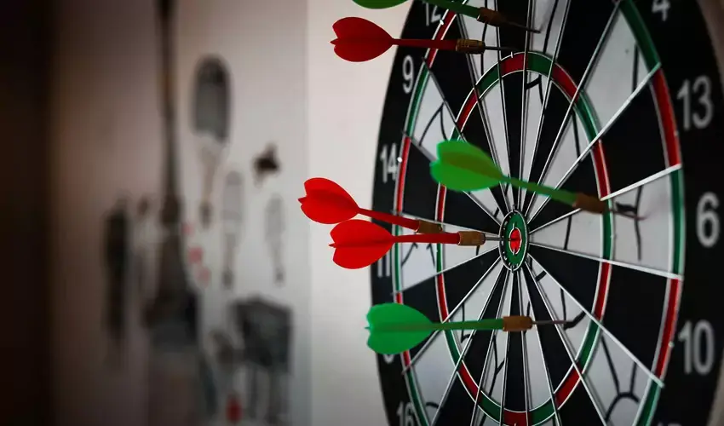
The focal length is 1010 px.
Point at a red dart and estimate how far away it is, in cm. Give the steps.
Location: (379, 42)
Opposite edges: (333, 40), (503, 48)
Apparent span = sqrt((503 - 333)^2 + (48 - 40)^2) = 170 px
True span ≈ 10.1 cm
Depth = focal length * true span / apparent span = 1010 * 10.1 / 170 = 60.0 cm
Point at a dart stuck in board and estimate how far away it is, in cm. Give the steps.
Location: (486, 175)
Opposite edges: (430, 164), (638, 218)
Apparent span = sqrt((638 - 430)^2 + (218 - 164)^2) = 215 px
True span ≈ 10.9 cm
Depth = focal length * true span / apparent span = 1010 * 10.9 / 215 = 51.2 cm
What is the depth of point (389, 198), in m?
0.727
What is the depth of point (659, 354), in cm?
50.1
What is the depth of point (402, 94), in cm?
71.4
